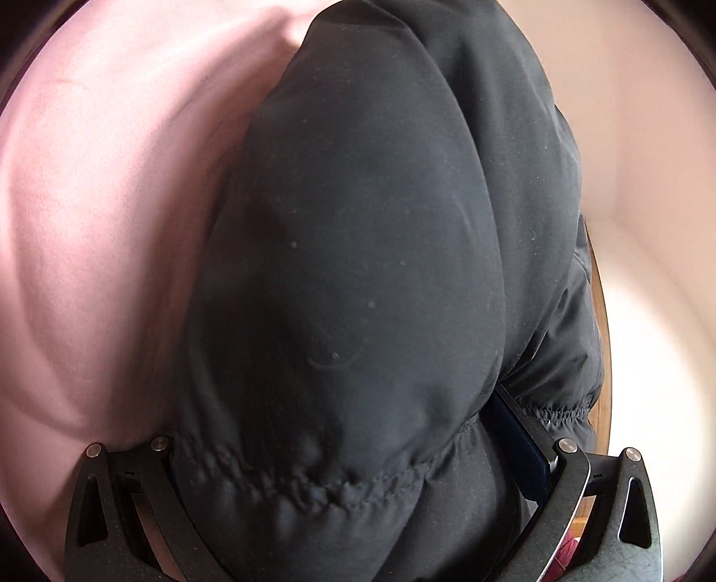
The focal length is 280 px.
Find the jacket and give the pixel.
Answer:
(358, 269)

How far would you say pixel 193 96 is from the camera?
52 millimetres

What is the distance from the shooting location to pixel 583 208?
1.212 meters

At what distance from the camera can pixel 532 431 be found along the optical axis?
0.071 meters

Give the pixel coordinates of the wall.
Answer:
(649, 179)

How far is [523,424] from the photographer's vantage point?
7.5cm

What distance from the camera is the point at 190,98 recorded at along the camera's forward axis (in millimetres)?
52

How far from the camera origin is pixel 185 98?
0.050 metres

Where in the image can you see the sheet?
(112, 224)
